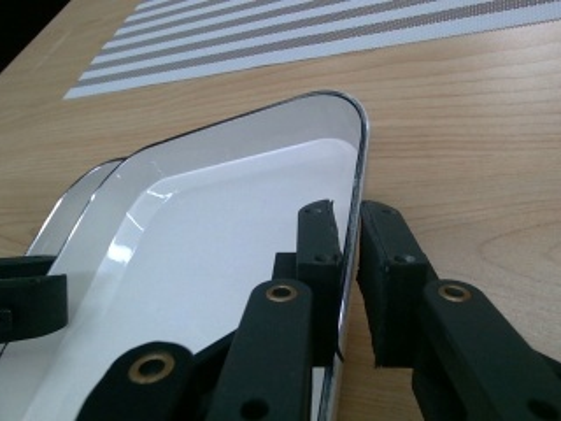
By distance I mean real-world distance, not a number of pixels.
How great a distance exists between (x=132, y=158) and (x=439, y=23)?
18.5cm

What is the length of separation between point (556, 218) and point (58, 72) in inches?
17.72

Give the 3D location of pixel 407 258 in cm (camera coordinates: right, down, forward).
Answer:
(2.5, 1.0, 7.4)

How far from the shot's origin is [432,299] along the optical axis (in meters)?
0.066

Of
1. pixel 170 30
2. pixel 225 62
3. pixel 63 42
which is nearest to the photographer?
pixel 225 62

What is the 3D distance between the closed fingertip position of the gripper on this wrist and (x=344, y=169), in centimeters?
4.9

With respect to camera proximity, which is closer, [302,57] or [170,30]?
[302,57]

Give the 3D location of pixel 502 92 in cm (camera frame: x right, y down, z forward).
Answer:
(10.1, -5.4, 16.4)

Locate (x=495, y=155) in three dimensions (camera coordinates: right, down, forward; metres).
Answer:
(0.088, -0.023, 0.149)

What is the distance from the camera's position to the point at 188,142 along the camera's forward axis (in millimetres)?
195

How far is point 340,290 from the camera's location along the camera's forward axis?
0.076 meters

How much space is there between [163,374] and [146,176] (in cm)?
17.2

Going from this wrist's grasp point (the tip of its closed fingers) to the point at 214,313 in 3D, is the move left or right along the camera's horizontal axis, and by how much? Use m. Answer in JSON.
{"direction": "left", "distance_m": 0.044}

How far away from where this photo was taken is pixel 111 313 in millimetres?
182

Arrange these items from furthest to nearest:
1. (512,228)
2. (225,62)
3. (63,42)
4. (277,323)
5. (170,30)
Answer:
(63,42), (170,30), (225,62), (512,228), (277,323)

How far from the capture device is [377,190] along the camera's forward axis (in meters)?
0.164

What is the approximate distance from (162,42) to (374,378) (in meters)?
0.330

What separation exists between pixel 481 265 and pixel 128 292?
0.153m

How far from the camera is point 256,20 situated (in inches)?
11.75

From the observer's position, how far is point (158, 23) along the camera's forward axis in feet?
1.232

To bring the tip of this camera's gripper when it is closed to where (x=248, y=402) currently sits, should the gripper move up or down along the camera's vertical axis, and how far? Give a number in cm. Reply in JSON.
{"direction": "down", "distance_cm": 1.7}

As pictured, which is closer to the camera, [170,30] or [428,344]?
[428,344]

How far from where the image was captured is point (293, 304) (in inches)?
2.61

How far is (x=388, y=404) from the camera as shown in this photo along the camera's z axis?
11.7 centimetres

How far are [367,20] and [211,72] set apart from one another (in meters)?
0.115

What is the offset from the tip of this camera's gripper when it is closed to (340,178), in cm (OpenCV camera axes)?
(0.5, -1.9, 4.0)

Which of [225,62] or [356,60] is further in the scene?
[225,62]
